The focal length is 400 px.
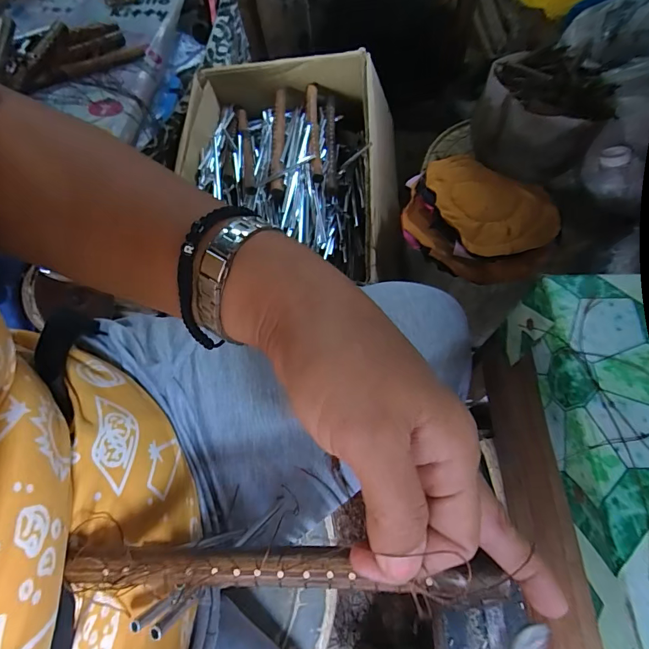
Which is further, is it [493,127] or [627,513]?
[493,127]

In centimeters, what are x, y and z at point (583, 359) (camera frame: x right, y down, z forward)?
(16.5, 2.3, 25.5)

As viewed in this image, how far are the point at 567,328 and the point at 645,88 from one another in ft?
1.429

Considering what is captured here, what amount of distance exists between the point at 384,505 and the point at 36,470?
0.175 meters

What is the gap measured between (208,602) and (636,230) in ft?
1.892

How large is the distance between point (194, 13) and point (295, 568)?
1180 millimetres

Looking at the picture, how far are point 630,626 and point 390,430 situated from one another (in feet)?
0.658

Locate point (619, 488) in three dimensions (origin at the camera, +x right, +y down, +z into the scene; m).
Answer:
(0.166, 0.093, 0.226)

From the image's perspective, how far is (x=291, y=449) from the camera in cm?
31.9

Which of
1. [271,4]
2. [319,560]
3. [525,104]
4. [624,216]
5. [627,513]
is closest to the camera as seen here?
[319,560]

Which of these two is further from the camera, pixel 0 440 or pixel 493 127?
pixel 493 127

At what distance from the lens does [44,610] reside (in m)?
0.180

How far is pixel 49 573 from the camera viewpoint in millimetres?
186

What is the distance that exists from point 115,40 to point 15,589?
68.8 centimetres

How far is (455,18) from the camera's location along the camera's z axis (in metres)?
0.895

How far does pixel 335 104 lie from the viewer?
0.693 meters

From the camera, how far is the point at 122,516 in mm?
233

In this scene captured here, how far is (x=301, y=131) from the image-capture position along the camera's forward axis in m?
0.630

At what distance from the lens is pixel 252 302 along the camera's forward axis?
0.564 ft

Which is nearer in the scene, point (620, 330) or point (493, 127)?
point (620, 330)

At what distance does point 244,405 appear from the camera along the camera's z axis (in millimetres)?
316

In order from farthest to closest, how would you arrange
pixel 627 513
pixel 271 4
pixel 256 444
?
pixel 271 4
pixel 256 444
pixel 627 513

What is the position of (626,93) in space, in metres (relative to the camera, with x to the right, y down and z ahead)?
(0.371, -0.284, 0.492)
